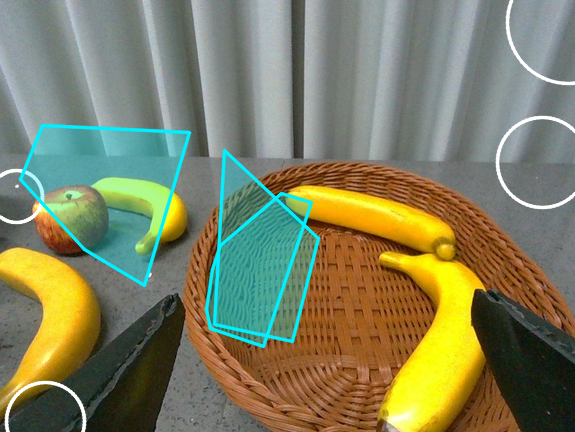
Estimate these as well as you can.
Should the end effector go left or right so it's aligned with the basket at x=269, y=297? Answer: Left.
